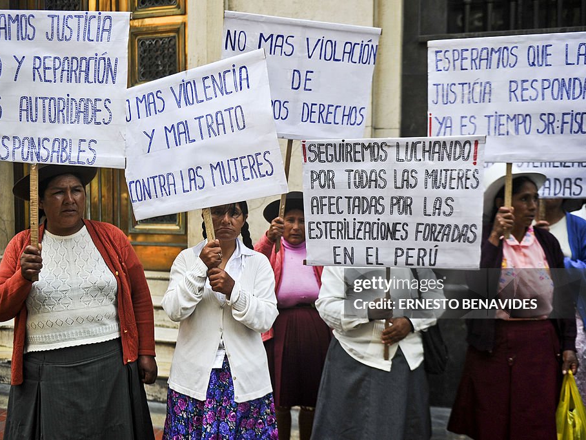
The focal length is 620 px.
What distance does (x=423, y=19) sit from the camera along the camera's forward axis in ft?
18.9

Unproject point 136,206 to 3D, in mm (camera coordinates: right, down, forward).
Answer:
(-803, -69, 3155)

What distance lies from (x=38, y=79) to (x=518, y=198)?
2816 mm

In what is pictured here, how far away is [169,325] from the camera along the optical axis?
6.08m

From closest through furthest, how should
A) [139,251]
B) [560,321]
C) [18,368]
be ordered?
[18,368] → [560,321] → [139,251]

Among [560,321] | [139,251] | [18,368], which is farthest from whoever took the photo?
[139,251]

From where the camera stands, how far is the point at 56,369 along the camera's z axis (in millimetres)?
3146

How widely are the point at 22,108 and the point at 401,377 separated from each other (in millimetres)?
2514

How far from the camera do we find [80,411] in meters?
3.18

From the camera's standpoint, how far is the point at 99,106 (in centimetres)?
320

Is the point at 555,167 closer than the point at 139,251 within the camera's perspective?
Yes

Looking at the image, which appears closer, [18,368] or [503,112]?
[18,368]

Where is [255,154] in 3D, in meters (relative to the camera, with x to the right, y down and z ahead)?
(-0.19, -0.33, 3.11)

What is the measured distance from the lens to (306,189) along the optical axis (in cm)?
348

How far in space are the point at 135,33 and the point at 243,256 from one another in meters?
4.14

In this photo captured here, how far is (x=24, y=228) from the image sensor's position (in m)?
7.18

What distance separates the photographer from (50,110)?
3223mm

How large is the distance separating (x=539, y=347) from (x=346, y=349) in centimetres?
109

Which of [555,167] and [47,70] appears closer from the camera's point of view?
[47,70]

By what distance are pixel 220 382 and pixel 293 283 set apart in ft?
3.63

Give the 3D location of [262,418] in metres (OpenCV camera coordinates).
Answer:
(-0.16, 1.02, 3.18)

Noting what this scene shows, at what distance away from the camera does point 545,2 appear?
18.6ft

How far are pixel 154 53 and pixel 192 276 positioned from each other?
4.10 m
